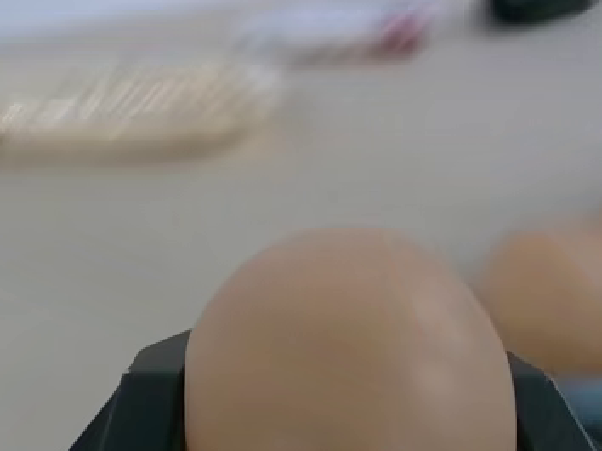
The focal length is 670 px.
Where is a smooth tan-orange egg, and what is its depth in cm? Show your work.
Location: (349, 390)
Opposite edges: (187, 443), (514, 430)
Span in pixels = sqrt((514 - 187)^2 + (443 - 430)^2) = 327 px
Actual span ≈ 3.3 cm
Depth = focal length * actual span / span in pixels = 670 * 3.3 / 327 = 6.8 cm
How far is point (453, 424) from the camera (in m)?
0.063
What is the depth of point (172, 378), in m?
0.074
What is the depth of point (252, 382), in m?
0.066
